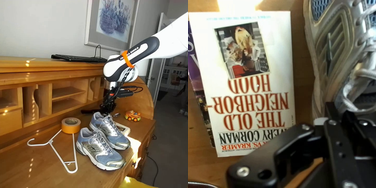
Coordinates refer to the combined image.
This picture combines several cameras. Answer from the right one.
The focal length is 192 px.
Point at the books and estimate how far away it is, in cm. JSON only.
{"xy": [247, 86], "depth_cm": 22.8}
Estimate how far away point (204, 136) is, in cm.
29.4
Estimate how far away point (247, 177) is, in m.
0.081
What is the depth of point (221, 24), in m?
0.202
